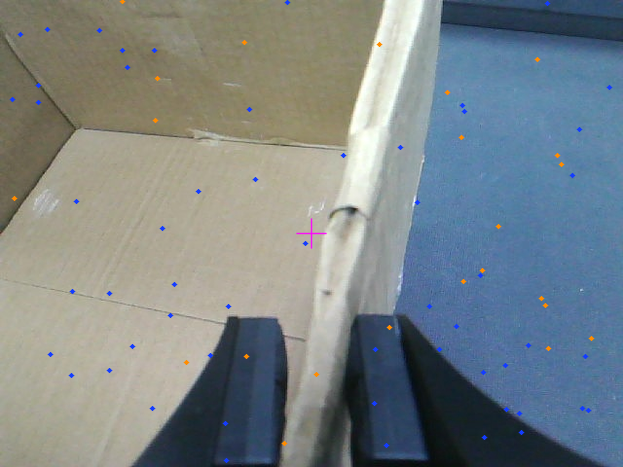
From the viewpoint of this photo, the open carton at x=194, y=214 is 351 mm away.
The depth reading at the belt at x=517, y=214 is 579 mm.
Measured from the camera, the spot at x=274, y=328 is 103 mm away.
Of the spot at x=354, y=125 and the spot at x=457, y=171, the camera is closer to the spot at x=354, y=125.
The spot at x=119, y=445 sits 267 mm from the camera.
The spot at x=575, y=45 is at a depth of 770 mm.
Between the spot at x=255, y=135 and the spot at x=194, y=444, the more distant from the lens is the spot at x=255, y=135.
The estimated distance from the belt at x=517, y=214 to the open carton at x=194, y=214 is 403 mm.
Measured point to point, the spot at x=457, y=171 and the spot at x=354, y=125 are 529 mm apart.
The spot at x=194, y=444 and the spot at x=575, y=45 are 880 mm apart.
